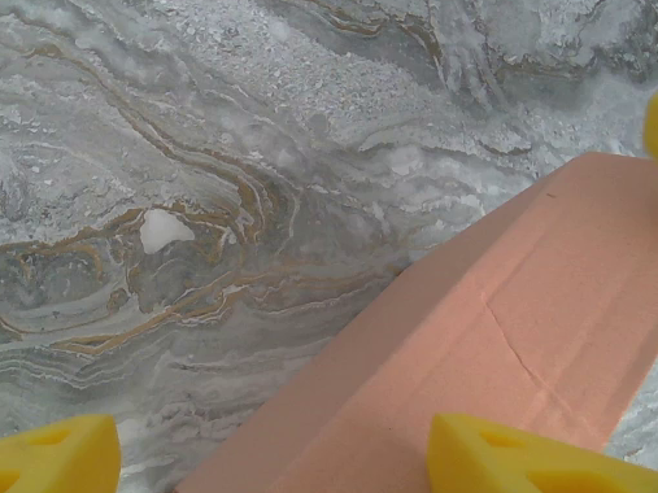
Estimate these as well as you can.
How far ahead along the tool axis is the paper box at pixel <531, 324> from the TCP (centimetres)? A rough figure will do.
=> 4 cm.
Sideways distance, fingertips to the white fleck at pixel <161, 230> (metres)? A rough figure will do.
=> Left 0.04 m.
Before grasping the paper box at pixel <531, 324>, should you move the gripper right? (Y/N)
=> Y.
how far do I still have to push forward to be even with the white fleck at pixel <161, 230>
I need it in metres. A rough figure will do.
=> 0.12 m.
